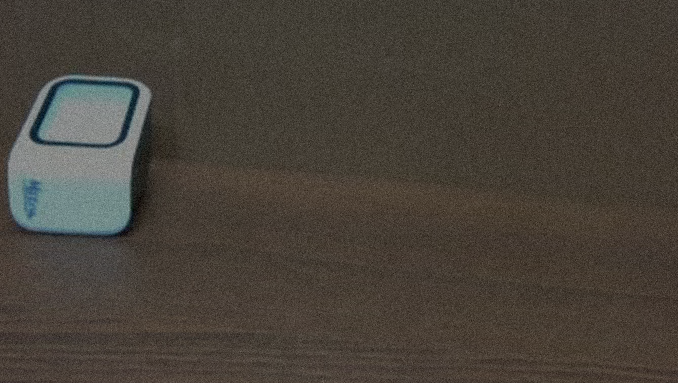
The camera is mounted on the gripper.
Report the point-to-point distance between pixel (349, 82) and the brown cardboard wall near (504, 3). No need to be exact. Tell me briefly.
roughly 15 centimeters
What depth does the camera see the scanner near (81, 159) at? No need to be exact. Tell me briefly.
47 centimeters.
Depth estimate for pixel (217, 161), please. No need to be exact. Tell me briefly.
64 centimeters, roughly.
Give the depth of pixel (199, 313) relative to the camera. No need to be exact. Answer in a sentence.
It's 42 centimeters away.
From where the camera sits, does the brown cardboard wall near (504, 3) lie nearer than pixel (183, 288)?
nope
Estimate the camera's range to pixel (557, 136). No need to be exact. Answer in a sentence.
Pixel (557, 136) sits about 61 centimeters away.
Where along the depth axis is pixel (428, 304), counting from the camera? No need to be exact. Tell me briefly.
Estimated at 45 centimeters.
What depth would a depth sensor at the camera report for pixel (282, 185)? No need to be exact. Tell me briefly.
Roughly 61 centimeters from the viewpoint.
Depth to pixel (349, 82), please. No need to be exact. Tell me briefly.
60 centimeters.
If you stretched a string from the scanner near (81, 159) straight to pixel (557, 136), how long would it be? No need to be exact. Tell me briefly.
~41 centimeters
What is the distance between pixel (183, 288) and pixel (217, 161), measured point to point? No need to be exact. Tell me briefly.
Just about 22 centimeters.
